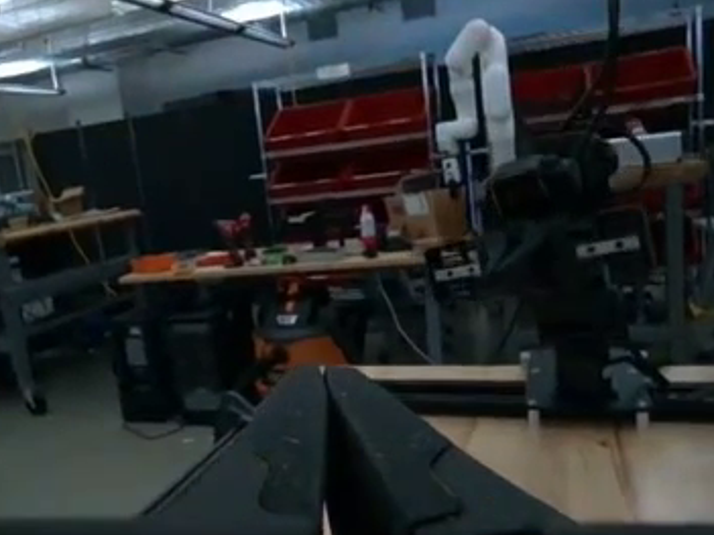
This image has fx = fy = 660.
What is the distance between the camera and the spot at pixel (x=70, y=194)? Tell me briefly.
Answer:
About 533cm from the camera.
What is the distance between the camera and the spot at pixel (x=151, y=218)? Tell me briefly.
Answer:
About 537cm from the camera.
What is the distance between the camera and the spot at pixel (x=261, y=491)? Tell me briefly.
Answer:
About 6cm from the camera.
What is the distance between the camera and the spot at pixel (x=1, y=112)? Tell me briefly.
Answer:
About 559cm from the camera.
